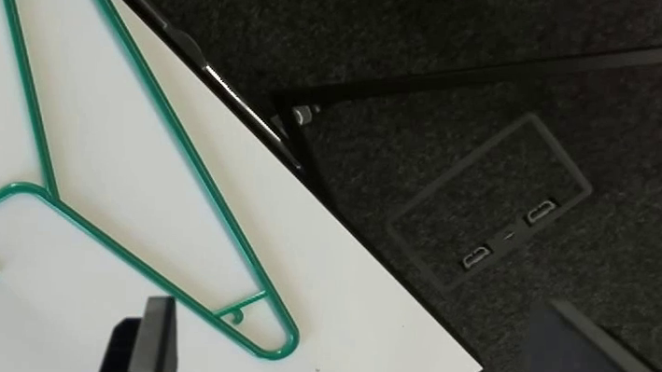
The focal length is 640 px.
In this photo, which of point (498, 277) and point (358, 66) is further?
point (498, 277)

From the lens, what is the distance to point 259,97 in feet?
4.030

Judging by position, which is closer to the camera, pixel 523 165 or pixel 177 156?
pixel 177 156

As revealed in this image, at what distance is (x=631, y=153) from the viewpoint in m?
1.324

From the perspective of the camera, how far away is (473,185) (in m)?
1.317

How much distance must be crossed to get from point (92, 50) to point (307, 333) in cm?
28.5

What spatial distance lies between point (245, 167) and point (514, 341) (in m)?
1.113

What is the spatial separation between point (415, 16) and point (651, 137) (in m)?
0.500

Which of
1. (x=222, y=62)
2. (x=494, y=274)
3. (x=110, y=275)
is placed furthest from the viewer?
(x=494, y=274)

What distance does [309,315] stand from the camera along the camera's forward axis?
1.750 feet

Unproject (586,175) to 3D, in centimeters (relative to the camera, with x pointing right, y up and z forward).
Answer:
(47.8, 1.5, 133.0)

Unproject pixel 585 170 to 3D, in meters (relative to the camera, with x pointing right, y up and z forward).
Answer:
(0.474, 0.025, 1.325)

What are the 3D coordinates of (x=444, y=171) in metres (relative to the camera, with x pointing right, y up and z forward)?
(0.214, 0.026, 1.304)

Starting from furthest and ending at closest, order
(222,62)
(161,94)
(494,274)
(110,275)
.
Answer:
(494,274) > (222,62) > (110,275) > (161,94)

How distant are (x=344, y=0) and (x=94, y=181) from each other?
802 mm

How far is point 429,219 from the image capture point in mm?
1332

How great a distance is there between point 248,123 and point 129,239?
136 millimetres

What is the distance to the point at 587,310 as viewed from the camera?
142.6cm

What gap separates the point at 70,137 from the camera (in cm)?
47.0

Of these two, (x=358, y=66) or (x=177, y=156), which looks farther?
(x=358, y=66)

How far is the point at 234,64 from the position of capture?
47.50 inches

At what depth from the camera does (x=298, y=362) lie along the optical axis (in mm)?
548

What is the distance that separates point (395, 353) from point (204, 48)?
2.650ft
